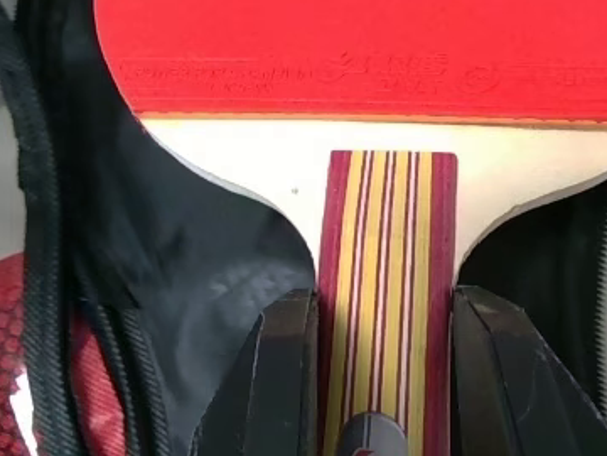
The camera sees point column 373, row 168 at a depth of 5.2 in.
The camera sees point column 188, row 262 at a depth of 7.4 in.
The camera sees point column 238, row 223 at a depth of 7.4 in.
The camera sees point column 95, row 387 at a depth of 7.1 in.
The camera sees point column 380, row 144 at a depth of 5.3 in.
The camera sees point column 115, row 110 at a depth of 8.1 in.
